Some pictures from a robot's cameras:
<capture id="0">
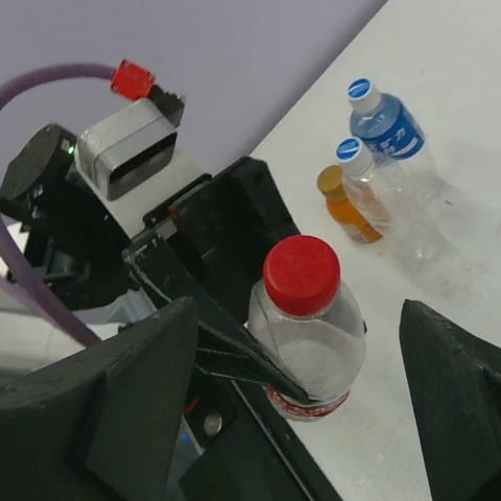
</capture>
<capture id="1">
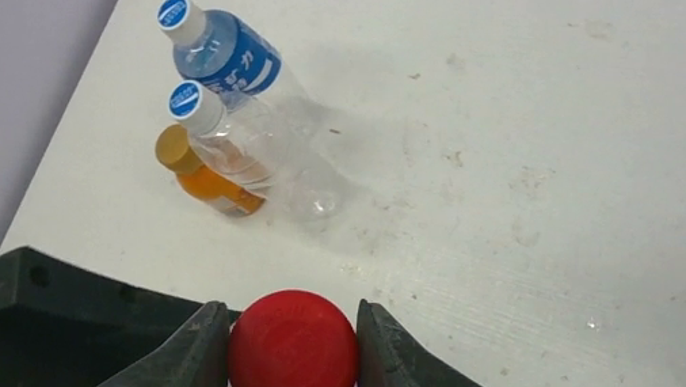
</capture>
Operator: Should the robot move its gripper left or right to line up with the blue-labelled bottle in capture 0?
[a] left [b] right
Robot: [b] right
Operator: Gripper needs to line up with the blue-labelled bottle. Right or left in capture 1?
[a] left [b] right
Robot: [a] left
